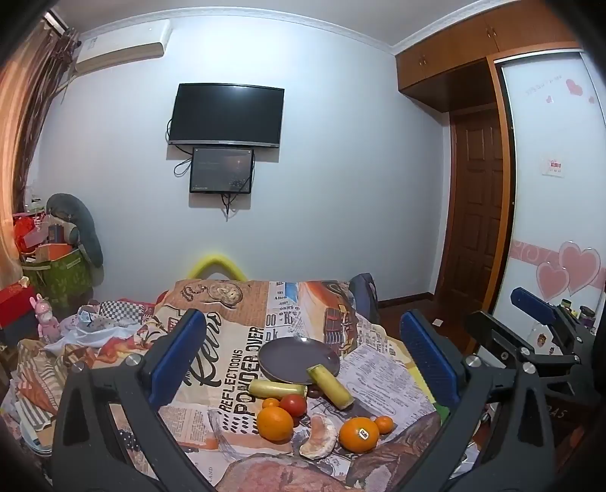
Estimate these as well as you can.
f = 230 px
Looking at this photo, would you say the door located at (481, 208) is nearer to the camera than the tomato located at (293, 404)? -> No.
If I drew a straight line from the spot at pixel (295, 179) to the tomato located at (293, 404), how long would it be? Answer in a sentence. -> That's roughly 1413 millimetres.
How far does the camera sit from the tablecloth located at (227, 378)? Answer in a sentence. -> The depth is 413 millimetres.
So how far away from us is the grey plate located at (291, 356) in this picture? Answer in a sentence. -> I'd estimate 528 millimetres.
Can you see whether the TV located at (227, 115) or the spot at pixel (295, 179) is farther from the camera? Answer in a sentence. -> The spot at pixel (295, 179) is deeper.
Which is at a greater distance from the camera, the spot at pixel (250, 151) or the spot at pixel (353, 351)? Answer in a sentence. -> The spot at pixel (250, 151) is the farther one.
